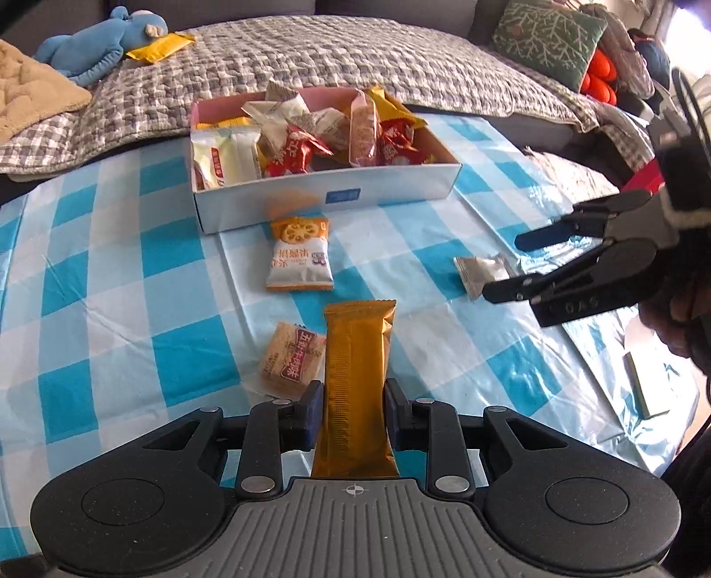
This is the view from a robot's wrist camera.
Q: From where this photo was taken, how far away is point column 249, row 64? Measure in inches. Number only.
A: 14
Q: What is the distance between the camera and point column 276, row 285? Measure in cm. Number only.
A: 24
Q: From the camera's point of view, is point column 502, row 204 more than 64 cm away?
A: no
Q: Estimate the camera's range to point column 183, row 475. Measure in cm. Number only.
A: 6
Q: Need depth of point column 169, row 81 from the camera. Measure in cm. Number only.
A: 32
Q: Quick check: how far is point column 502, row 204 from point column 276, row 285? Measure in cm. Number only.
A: 28
